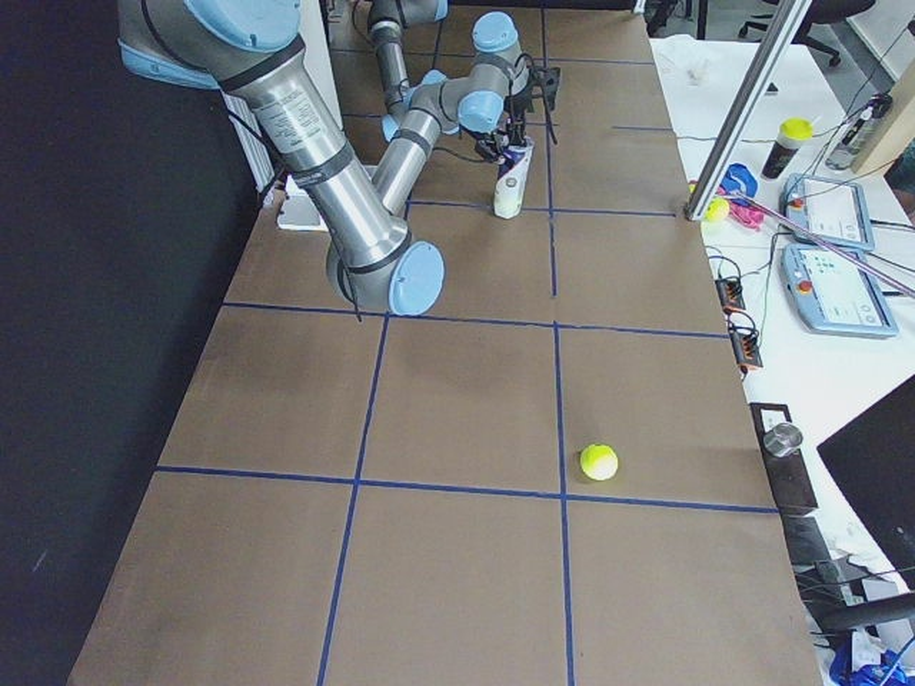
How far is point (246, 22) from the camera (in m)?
0.550
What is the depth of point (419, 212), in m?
1.458
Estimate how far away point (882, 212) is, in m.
1.618
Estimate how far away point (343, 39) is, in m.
1.996
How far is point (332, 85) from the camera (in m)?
1.192
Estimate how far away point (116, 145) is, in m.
0.947
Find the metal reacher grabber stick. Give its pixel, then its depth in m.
(784, 220), 1.559 m
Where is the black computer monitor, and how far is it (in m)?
(875, 452), 0.874 m
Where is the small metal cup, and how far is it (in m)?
(784, 439), 1.085 m
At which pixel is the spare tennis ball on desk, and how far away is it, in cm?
(718, 210), 155.1 cm
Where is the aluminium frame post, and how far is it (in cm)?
(777, 47), 104.8 cm
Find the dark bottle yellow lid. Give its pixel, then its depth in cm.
(794, 132), 156.4 cm
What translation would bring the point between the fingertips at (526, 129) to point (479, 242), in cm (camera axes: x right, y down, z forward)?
-10.4, 23.6, 15.9
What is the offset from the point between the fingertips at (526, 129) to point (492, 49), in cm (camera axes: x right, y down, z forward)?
-10.0, -2.6, -29.8
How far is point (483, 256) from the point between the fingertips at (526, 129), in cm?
32.1
